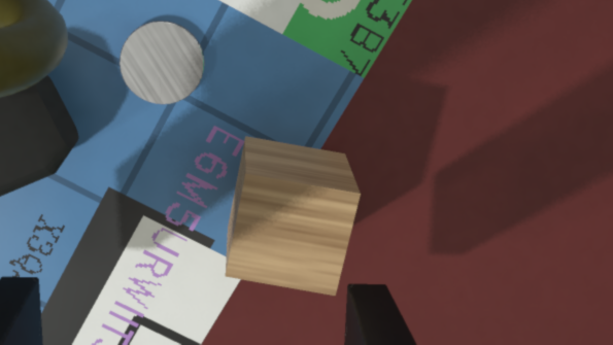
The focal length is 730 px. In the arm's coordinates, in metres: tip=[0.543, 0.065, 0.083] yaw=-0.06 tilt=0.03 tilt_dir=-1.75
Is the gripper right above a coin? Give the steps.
Coin: pixel (162, 62)
Going straight down, the gripper lands at: (199, 269)
Gap right in the picture: about -0.008 m
Gap up in the picture: about 0.055 m
Picture right, in the arm's axes = (cos(yaw), sin(yaw)) = (cos(-0.06), sin(-0.06)) = (0.998, -0.060)
Picture up, in the arm's axes = (-sin(yaw), cos(yaw)) = (0.060, 0.998)
Move = gap right * picture right + gap up * picture up = -0.008 * (0.998, -0.060) + 0.055 * (0.060, 0.998) = (-0.005, 0.055) m
Target = tip + move = (0.543, 0.065) + (-0.005, 0.055) = (0.538, 0.120) m
Length of the move = sqrt((-0.005)^2 + 0.055^2) = 0.055 m
Lined up (within 0.02 m)? 0.055 >= 0.02, so no
